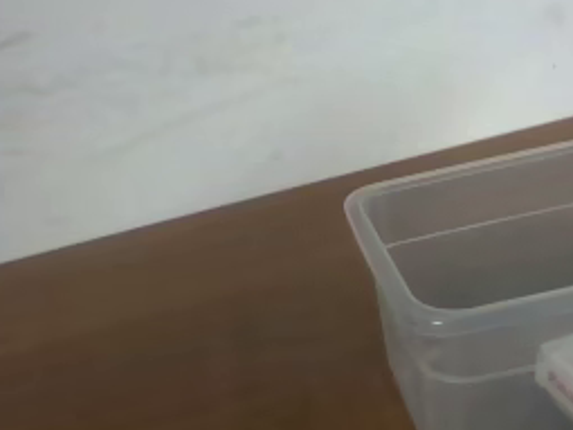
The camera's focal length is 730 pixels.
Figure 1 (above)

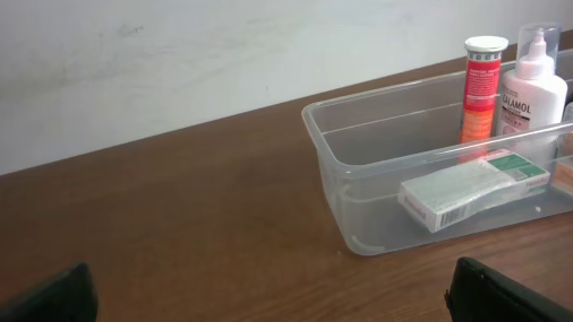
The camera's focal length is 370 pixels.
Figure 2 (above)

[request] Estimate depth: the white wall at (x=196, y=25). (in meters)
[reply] 0.557 meters
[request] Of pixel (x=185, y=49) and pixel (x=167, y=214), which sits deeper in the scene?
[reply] pixel (x=185, y=49)
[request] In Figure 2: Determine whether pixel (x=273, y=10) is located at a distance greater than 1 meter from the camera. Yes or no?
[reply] no
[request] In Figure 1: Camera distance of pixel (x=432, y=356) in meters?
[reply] 0.275 meters
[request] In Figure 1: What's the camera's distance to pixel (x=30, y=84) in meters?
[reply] 0.579 meters
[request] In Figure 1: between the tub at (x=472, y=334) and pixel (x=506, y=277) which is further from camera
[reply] pixel (x=506, y=277)
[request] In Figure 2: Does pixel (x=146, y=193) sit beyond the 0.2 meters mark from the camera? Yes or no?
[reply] yes
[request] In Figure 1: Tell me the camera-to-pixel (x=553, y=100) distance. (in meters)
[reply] 0.690 meters
